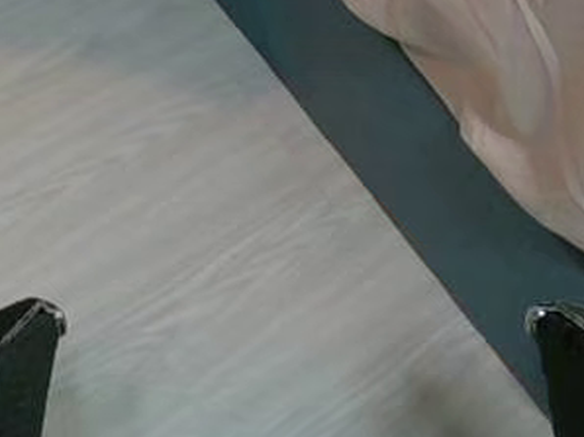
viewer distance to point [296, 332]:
30.4 inches
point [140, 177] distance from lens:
31.8 inches
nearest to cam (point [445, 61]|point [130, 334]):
Point [445, 61]
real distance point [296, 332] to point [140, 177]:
8.8 inches
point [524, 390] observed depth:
31.6 inches
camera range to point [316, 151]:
33.3 inches
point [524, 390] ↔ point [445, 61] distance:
14.6 inches
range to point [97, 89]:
33.0 inches
